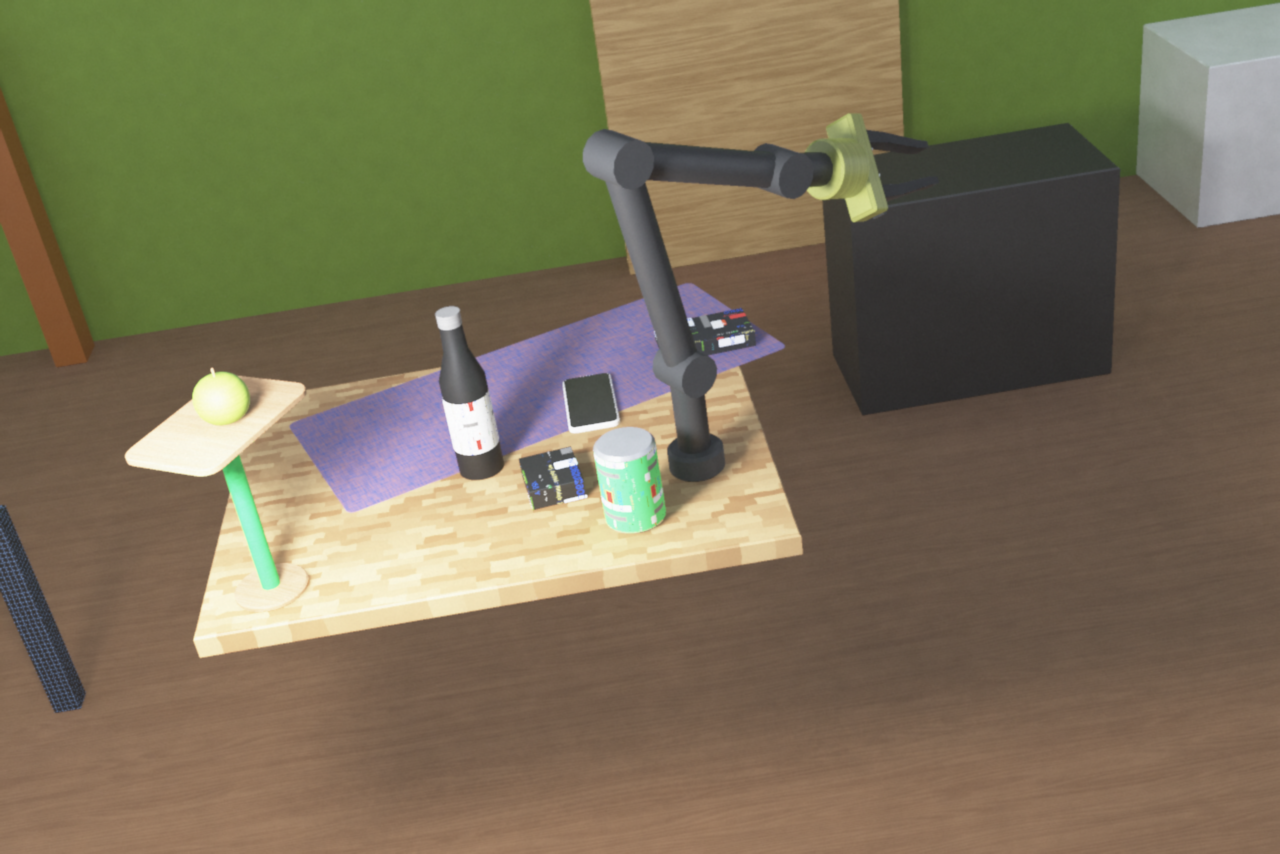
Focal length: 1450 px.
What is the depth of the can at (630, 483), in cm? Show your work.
Actual size ≈ 12.5 cm
Opposite edges: (621, 428), (639, 532)
Size in the image = √((639 - 621)² + (532 - 428)²) = 106 px
Distance from the camera = focal length · actual size / size in the image = 1450 · 12.5 / 106 = 171.0 cm
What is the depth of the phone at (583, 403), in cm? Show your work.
Actual size ≈ 6.6 cm
Opposite edges: (566, 406), (614, 398)
Size in the image = √((614 - 566)² + (406 - 398)²) = 49 px
Distance from the camera = focal length · actual size / size in the image = 1450 · 6.6 / 49 = 195.3 cm
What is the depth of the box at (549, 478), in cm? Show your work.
Actual size ≈ 7.1 cm
Opposite edges: (525, 484), (580, 471)
Size in the image = √((580 - 525)² + (484 - 471)²) = 57 px
Distance from the camera = focal length · actual size / size in the image = 1450 · 7.1 / 57 = 180.6 cm
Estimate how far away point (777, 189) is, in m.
1.711
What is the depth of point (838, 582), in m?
3.107
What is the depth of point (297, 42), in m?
4.242
